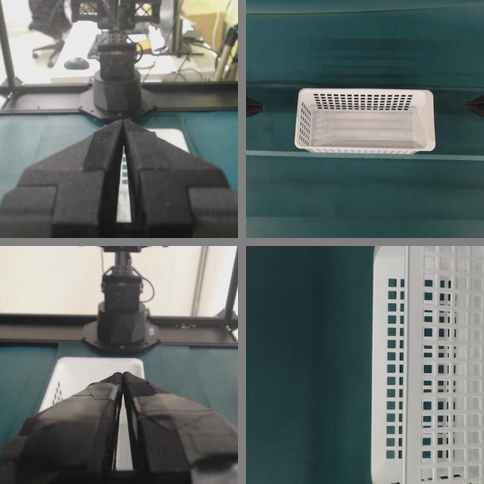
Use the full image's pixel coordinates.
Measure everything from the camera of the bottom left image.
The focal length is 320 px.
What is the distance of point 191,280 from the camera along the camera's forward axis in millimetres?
1368

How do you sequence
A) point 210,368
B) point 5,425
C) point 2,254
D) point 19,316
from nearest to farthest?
point 5,425 < point 210,368 < point 19,316 < point 2,254

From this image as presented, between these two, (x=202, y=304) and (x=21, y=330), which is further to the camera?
(x=202, y=304)

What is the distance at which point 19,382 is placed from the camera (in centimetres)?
67.9

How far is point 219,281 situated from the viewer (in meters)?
1.375

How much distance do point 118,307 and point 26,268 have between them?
27.79 inches

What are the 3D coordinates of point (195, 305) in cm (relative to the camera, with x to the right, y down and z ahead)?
(34.4, -27.0, 141.6)

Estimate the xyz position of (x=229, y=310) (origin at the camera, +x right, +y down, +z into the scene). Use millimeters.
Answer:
(332, -164, 942)

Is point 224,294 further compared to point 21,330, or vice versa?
point 224,294

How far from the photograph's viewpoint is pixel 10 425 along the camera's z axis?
564 mm

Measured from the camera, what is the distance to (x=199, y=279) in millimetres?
1359

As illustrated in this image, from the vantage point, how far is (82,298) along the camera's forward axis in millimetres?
1384

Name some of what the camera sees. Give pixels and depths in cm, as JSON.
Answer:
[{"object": "basket", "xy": [91, 370], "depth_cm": 53.4}]

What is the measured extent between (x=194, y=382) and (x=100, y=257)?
0.820 metres

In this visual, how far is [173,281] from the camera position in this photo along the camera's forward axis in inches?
53.85

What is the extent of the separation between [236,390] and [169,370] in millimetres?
151

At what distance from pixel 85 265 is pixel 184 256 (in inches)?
16.42

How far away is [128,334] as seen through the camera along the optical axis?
30.96 inches
